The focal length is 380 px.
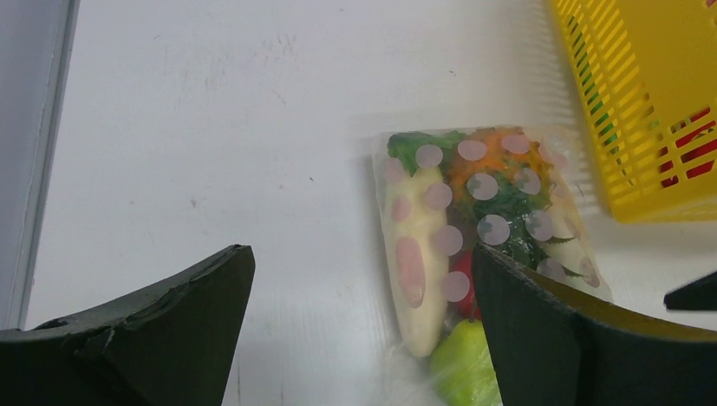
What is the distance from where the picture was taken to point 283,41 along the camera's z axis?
0.53 metres

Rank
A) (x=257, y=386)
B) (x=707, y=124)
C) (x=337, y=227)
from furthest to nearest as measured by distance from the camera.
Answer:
(x=337, y=227), (x=257, y=386), (x=707, y=124)

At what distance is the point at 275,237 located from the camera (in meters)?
0.43

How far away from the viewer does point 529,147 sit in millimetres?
338

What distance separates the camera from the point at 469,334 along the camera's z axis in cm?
30.7

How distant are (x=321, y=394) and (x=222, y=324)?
0.976 ft

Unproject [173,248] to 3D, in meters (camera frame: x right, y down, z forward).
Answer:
(-0.213, 0.053, 0.422)

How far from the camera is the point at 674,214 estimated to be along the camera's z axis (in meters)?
0.37

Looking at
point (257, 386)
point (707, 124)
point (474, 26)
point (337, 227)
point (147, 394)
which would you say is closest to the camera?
point (147, 394)

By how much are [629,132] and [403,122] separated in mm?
252

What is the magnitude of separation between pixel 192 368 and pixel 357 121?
0.41 metres

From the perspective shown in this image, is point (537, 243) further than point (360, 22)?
No

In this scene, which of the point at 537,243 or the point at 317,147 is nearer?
the point at 537,243

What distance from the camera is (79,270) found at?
41.4cm

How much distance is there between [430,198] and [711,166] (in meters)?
0.24

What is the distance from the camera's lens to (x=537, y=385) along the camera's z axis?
8.7 cm

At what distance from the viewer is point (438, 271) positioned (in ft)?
1.07

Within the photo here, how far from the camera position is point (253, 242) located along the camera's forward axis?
424mm

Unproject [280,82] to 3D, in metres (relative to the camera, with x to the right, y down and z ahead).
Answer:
(-0.106, -0.162, 0.500)

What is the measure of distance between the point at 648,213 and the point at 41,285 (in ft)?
2.18

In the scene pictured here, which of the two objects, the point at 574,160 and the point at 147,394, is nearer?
the point at 147,394

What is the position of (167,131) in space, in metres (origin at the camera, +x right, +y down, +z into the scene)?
(-0.246, -0.092, 0.475)

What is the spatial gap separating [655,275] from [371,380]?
0.34m
